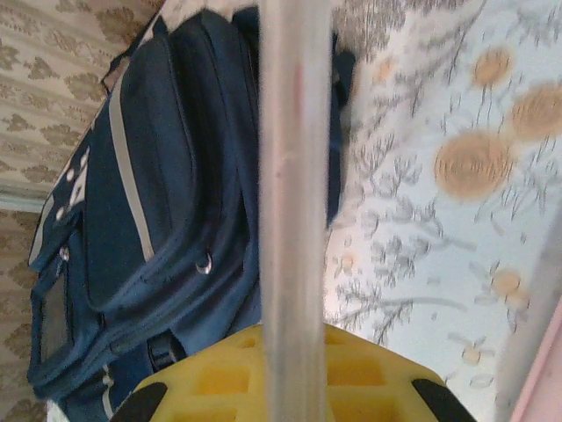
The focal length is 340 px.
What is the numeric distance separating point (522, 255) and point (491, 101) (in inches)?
3.35

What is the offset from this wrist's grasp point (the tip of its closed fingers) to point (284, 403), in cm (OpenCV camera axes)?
(-0.1, -0.5, -3.9)

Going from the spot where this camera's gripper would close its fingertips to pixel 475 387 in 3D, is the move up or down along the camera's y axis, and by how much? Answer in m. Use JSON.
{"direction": "down", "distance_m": 0.056}

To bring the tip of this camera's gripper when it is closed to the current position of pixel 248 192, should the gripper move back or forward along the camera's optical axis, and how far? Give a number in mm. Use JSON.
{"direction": "forward", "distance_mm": 122}

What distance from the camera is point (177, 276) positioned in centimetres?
23.5

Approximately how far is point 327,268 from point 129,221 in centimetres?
14.9

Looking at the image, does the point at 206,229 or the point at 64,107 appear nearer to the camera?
the point at 206,229

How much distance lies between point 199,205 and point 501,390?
0.636ft

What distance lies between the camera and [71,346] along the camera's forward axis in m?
0.30

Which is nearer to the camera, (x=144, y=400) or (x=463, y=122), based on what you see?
(x=144, y=400)

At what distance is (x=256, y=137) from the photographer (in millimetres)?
221

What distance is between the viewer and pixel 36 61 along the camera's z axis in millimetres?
549

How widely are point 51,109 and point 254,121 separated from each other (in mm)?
599

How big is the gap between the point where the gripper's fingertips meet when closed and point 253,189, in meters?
0.13

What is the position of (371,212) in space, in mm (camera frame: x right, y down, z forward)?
(59, 1, 228)

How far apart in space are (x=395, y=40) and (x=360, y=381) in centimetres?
23.1

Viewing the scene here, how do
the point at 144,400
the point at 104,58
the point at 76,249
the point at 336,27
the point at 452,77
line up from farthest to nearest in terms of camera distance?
the point at 104,58, the point at 76,249, the point at 336,27, the point at 452,77, the point at 144,400

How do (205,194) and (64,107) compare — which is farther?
(64,107)

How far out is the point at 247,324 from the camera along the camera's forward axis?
0.25m

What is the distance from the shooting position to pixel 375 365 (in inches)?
2.68

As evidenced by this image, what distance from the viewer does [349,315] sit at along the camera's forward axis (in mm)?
229

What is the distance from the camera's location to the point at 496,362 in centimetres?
17.1

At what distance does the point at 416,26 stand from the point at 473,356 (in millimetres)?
203

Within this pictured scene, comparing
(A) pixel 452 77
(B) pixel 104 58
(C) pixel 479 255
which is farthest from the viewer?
(B) pixel 104 58

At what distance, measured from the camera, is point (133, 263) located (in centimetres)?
23.7

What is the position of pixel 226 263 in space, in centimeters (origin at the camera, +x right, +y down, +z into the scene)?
(-3.7, 3.5, 22.6)

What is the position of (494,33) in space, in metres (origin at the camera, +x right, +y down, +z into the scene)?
(0.119, -0.100, 0.191)
